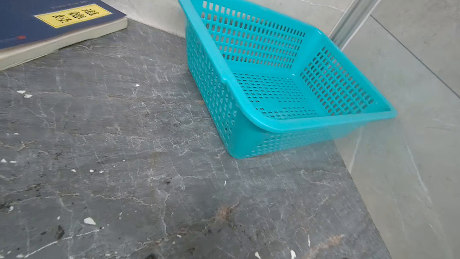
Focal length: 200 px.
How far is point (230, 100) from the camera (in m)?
0.22
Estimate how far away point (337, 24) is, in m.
0.47
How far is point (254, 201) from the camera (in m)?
0.26
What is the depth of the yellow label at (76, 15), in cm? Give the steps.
True size ≈ 8.5 cm
Edges: (44, 22), (105, 10)
Apparent size = √((105 − 44)² + (22 − 10)²) = 62 px
Distance = focal length × true size / apparent size = 200 × 8.5 / 62 = 27.4 cm
